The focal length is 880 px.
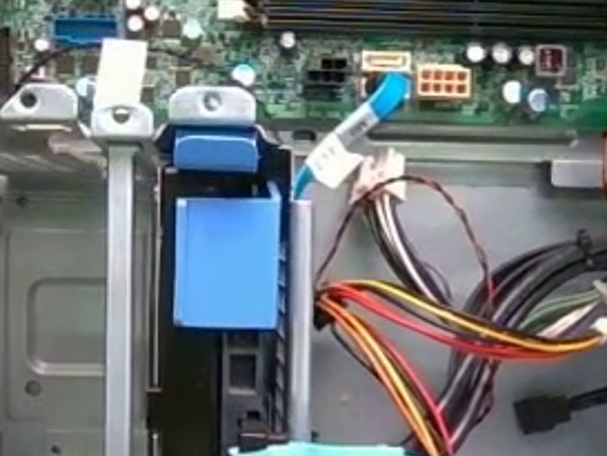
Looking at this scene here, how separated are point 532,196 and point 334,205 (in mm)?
76

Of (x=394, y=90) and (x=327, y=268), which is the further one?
(x=327, y=268)

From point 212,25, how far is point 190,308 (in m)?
0.16

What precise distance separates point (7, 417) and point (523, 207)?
0.21 meters

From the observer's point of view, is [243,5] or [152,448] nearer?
[152,448]

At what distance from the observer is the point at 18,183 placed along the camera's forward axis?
31.8cm

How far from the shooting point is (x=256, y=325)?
17.6cm

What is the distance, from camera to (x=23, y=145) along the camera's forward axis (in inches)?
7.82

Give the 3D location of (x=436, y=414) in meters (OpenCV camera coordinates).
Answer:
(0.040, 0.057, 0.270)

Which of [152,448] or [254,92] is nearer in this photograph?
[152,448]

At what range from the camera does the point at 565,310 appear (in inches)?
12.46

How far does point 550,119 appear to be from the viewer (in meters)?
0.33

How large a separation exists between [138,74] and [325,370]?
5.43 inches

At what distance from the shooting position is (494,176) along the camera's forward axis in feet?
1.10

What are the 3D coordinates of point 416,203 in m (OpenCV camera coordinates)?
(0.042, -0.009, 0.333)

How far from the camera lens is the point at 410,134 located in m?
0.33

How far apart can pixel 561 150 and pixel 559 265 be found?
6.4 cm

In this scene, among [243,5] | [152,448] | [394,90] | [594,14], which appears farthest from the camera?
[594,14]

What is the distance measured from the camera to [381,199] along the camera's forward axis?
315mm

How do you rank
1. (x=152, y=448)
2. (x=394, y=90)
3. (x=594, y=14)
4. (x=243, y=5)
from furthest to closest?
1. (x=594, y=14)
2. (x=243, y=5)
3. (x=394, y=90)
4. (x=152, y=448)

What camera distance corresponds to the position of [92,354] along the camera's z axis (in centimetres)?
32.2

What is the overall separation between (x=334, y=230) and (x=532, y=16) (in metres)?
0.10

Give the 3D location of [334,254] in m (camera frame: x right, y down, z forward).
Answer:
(0.011, 0.010, 0.328)
